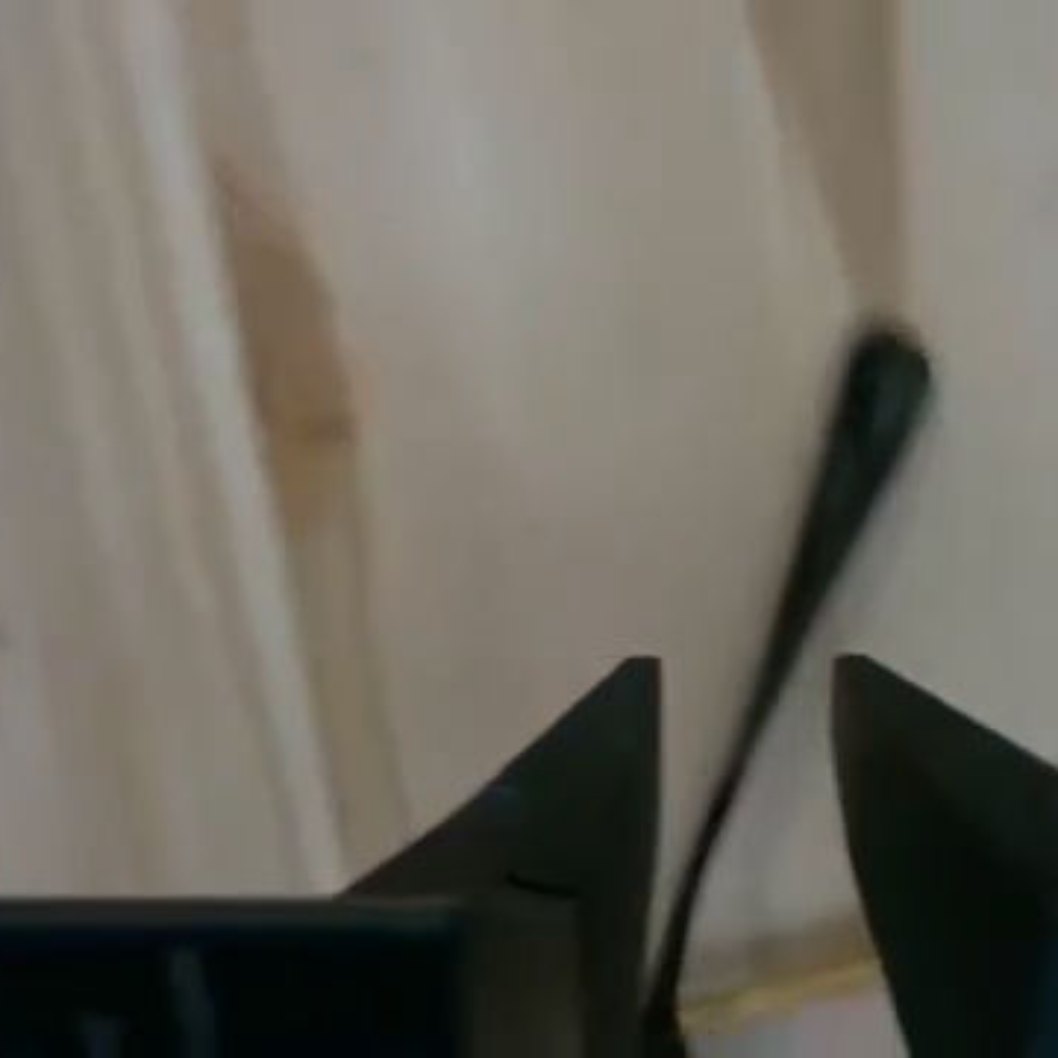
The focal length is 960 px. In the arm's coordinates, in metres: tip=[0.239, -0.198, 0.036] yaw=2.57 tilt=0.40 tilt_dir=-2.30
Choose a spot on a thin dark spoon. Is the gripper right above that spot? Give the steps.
Thin dark spoon: pixel (824, 559)
Where the gripper would land: (708, 663)
Error right in the image ~ 0.020 m
Error up in the image ~ 0.017 m
Image right, in the arm's axes = (cos(yaw), sin(yaw)) = (cos(2.57), sin(2.57)) = (-0.841, 0.541)
Image up, in the arm's axes = (-sin(yaw), cos(yaw)) = (-0.541, -0.841)
Move = error right * image right + error up * image up = 0.020 * (-0.841, 0.541) + 0.017 * (-0.541, -0.841) = (-0.026, -0.003) m
Goal = tip + move = (0.239, -0.198) + (-0.026, -0.003) = (0.213, -0.201) m
Distance to move = sqrt((-0.026)**2 + (-0.003)**2) = 0.026 m
Lined up (within 0.02 m)? 0.026 >= 0.02, so no
